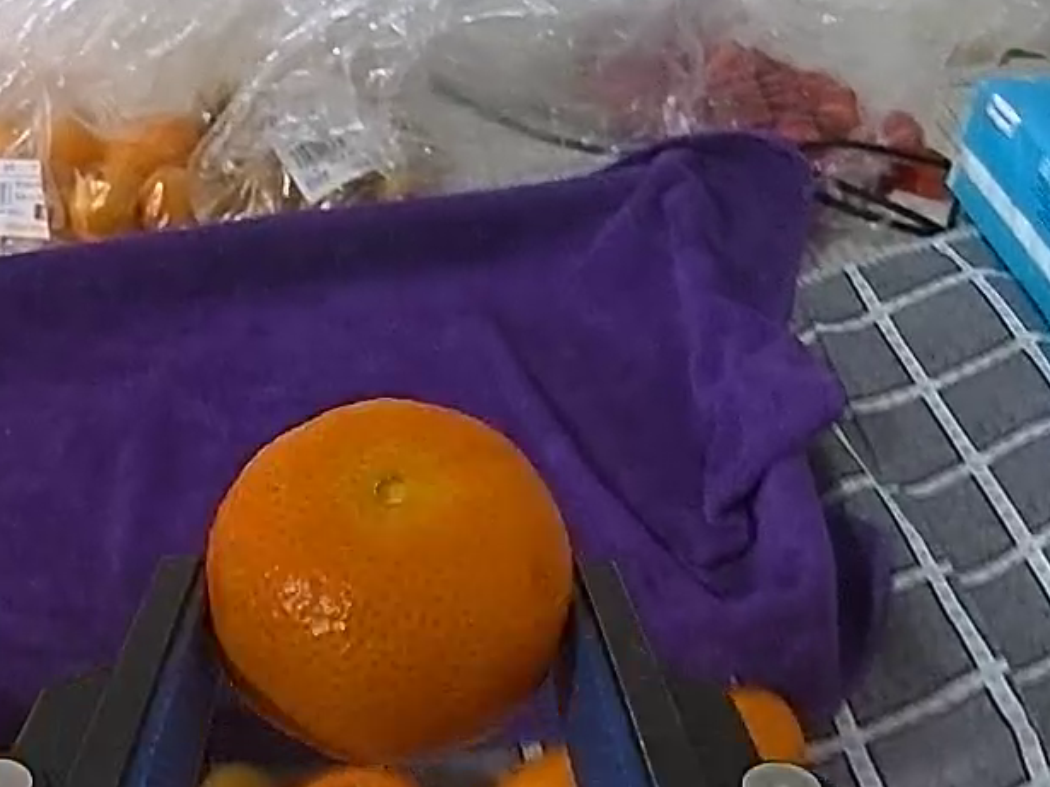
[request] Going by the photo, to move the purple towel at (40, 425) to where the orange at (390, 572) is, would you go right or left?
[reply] right
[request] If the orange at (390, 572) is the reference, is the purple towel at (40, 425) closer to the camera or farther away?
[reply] farther
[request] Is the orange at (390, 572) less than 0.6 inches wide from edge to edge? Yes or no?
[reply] no
